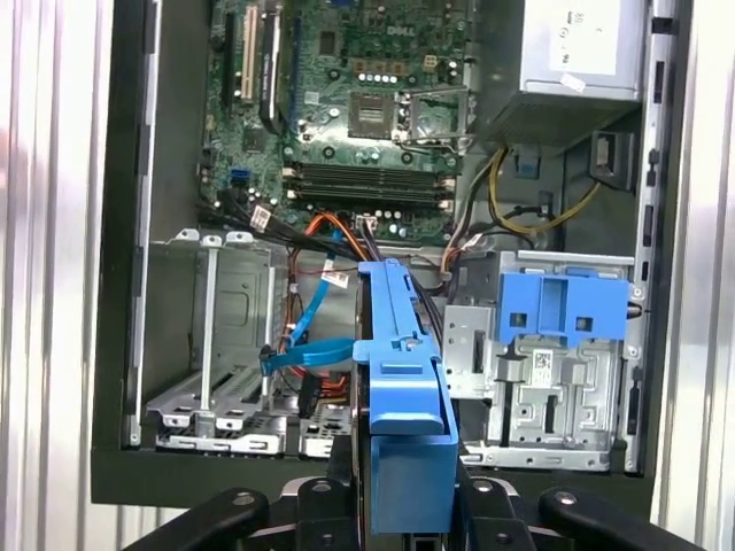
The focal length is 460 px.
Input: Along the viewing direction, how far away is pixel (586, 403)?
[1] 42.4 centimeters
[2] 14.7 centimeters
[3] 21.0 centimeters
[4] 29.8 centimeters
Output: 4
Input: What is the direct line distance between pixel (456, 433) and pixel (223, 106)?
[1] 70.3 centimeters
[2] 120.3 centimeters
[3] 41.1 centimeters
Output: 3
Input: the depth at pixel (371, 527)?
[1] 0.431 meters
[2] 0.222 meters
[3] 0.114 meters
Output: 3
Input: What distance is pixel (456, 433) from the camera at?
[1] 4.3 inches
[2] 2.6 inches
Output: 1
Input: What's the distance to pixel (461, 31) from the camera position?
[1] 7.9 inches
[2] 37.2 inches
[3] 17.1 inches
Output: 3
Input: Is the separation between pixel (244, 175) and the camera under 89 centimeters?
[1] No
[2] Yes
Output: 2
